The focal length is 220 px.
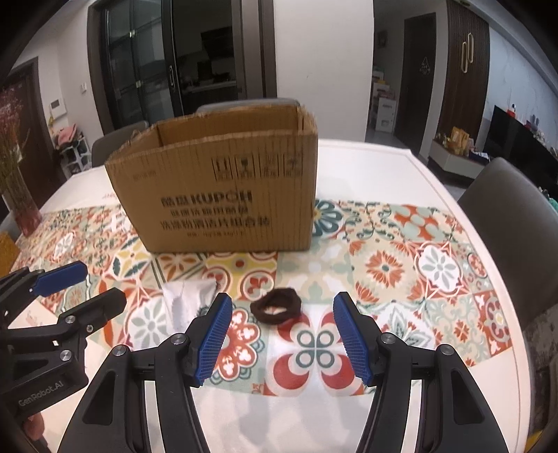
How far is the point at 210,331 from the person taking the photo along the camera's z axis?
85 mm

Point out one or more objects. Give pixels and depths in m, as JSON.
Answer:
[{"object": "tiled-pattern runner", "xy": [401, 265], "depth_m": 0.250}, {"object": "dark brown hair scrunchie", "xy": [276, 306], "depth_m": 0.219}]

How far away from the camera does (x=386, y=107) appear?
262.0 centimetres

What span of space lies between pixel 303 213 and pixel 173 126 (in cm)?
24.9

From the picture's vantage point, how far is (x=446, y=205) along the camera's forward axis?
34.2 cm

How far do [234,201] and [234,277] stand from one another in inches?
3.58

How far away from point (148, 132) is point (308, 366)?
0.365m

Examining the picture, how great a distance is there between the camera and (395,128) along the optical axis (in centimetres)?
279.0

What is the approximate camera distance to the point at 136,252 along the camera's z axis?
280mm

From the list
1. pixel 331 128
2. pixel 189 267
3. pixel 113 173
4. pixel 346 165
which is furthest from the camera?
pixel 331 128

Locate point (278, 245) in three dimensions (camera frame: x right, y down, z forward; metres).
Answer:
(-0.005, 0.006, 0.261)

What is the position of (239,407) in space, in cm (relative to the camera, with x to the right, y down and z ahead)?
(-3.8, 14.9, 14.7)

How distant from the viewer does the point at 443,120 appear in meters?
1.574

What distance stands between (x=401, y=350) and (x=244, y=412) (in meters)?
0.155

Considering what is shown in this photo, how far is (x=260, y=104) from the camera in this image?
57.5 cm

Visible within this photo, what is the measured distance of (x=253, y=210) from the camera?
220 millimetres

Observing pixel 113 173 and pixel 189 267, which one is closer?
pixel 113 173

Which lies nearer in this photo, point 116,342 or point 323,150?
point 116,342
